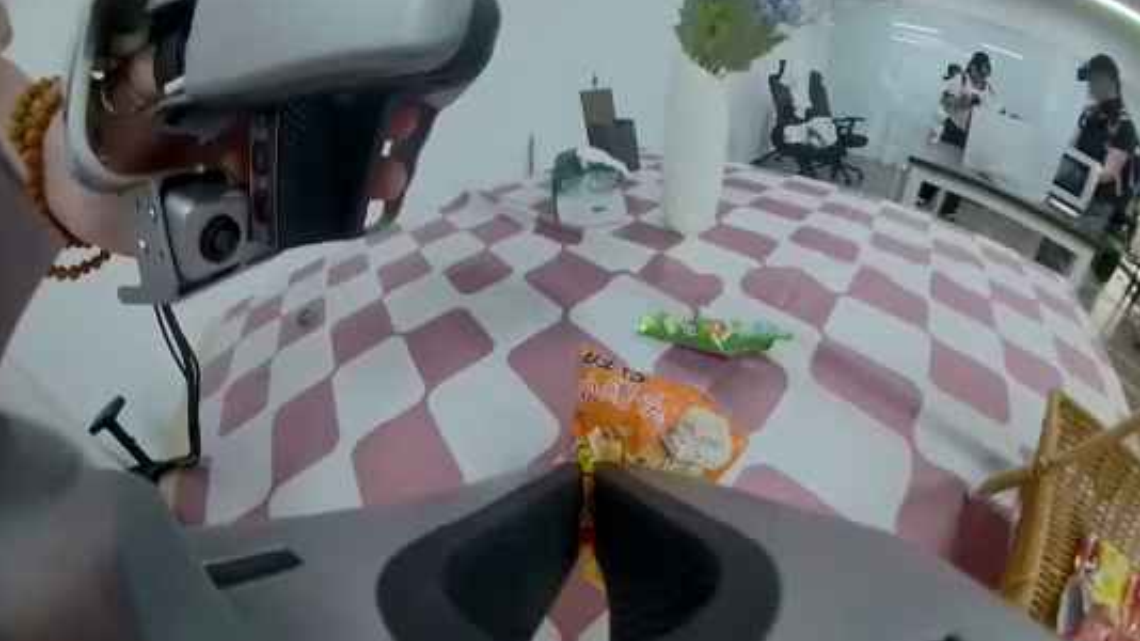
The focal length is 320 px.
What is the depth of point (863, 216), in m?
0.396
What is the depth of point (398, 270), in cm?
36.7
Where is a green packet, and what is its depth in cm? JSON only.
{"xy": [716, 334], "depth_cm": 20.7}
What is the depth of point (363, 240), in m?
0.467
